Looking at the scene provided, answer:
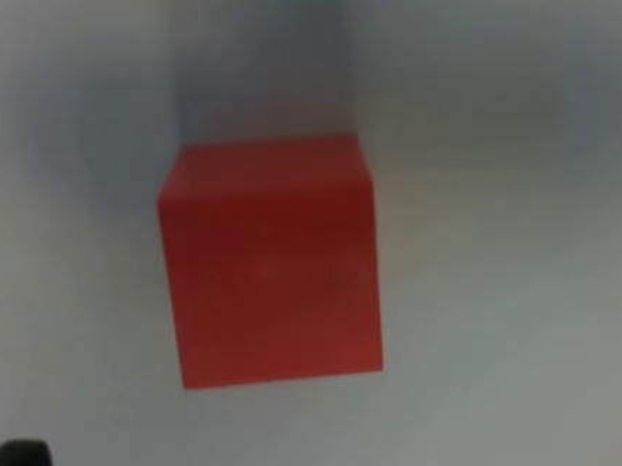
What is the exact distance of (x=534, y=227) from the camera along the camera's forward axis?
20.9cm

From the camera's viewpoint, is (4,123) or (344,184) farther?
(4,123)

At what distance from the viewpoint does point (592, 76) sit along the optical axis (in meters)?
0.20

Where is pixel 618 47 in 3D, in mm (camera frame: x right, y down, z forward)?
(71, -43, 199)

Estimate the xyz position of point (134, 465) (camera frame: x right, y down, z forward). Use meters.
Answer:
(-0.044, 0.058, 0.219)

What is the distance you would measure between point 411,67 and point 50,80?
80mm

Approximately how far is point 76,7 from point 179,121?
3.2cm

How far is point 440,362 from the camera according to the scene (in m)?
0.22

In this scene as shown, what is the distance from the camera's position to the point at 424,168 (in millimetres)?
204

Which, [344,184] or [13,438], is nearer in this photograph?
[344,184]

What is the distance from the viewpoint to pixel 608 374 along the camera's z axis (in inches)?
8.63

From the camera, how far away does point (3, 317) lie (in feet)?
0.68

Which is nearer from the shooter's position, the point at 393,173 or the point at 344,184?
the point at 344,184

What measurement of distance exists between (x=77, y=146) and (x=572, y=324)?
0.416ft

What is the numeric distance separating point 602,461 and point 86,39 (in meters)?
0.17

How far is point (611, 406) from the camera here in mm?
222

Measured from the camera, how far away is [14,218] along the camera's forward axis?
20.2 cm

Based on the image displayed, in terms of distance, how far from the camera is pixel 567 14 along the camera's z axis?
0.646 feet

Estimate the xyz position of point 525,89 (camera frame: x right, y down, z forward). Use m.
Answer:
(0.050, -0.034, 0.200)

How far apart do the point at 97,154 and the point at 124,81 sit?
0.02 metres

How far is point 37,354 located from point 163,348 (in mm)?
29
